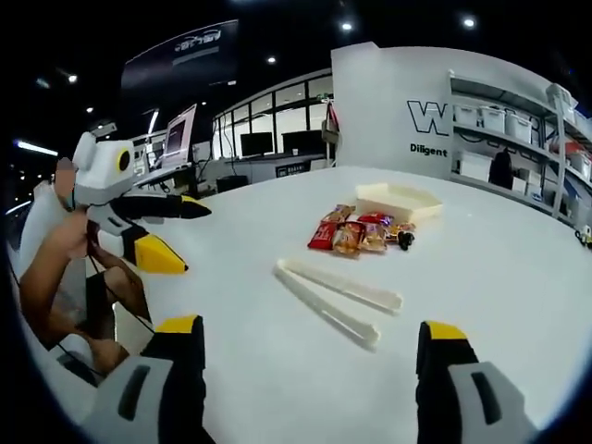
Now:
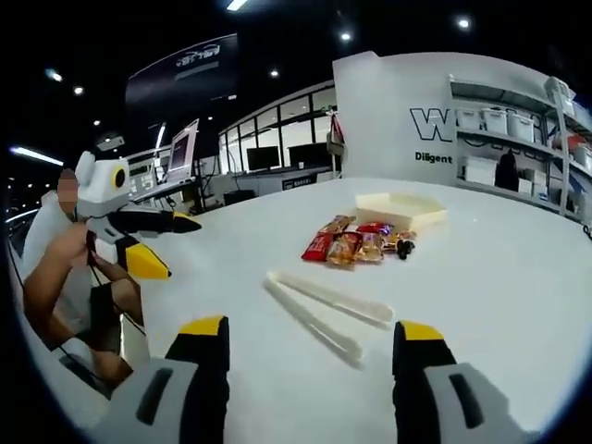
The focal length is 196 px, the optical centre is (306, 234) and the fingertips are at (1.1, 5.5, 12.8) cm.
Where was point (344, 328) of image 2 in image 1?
[357, 314]
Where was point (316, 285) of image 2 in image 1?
[325, 273]
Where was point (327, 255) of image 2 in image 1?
[333, 244]
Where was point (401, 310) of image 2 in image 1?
[408, 298]
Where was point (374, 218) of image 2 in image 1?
[374, 209]
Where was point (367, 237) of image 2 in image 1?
[370, 227]
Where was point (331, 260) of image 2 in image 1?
[337, 249]
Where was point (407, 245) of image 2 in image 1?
[408, 237]
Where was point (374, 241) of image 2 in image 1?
[377, 232]
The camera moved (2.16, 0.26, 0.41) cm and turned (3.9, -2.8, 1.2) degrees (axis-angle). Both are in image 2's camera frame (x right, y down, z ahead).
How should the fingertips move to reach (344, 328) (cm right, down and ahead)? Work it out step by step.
Match in image 1: (357, 314)
Lens distortion: small
Without the rotation = (357, 314) rotated by (-3.9, 2.8, -1.2) degrees = (371, 330)
Parallax in x = 371 − 344 = 27 px
Pixels from centre = 371 − 306 = 65 px
Depth = (focal length × move right − pixels from centre × move ahead) ÷ parallax = (196 × 2.16 − 65 × 0.41) ÷ 27 = (423.36 − 26.65) ÷ 27 = 396.71 ÷ 27 = 14.7 cm
Right of the camera ≈ 3.1 cm
Down from the camera ≈ 7.8 cm
Offset = (right, down, depth) − fingertips = (3.1, 7.8, 14.7) − (1.1, 5.5, 12.8) = (2.0, 2.3, 1.9) cm
Between the fingers? no
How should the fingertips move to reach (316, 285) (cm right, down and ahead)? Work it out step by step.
Match in image 1: (325, 273)
Lens distortion: small
Without the rotation = (325, 273) rotated by (-3.9, 2.8, -1.2) degrees = (336, 287)
Parallax in x = 336 − 316 = 20 px
Pixels from centre = 336 − 306 = 30 px
Depth = (focal length × move right − pixels from centre × move ahead) ÷ parallax = (196 × 2.16 − 30 × 0.41) ÷ 20 = (423.36 − 12.3) ÷ 20 = 411.06 ÷ 20 = 20.6 cm
Right of the camera = (x − centre x) × depth ÷ focal length = (316 − 306) × 20.6 ÷ 196 = 1.1 cm
Down from the camera = (y − centre y) × depth ÷ focal length = (285 − 234) × 20.6 ÷ 196 = 5.4 cm
Offset = (right, down, depth) − fingertips = (1.1, 5.4, 20.6) − (1.1, 5.5, 12.8) = (0.0, -0.1, 7.8) cm
Between the fingers? no
